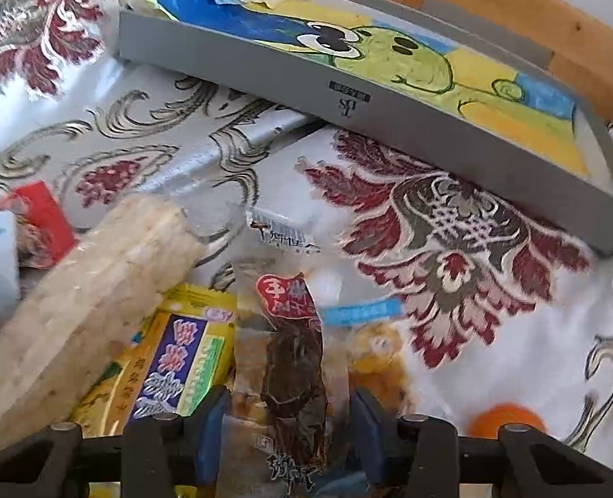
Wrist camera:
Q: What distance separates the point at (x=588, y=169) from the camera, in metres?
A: 0.319 m
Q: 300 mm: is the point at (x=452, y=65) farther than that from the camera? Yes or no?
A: Yes
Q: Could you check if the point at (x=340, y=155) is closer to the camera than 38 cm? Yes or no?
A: Yes
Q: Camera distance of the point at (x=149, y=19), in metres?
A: 0.261 m
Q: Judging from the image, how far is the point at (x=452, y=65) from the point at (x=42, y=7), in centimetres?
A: 36.1 cm
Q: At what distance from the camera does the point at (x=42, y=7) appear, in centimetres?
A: 27.9 cm
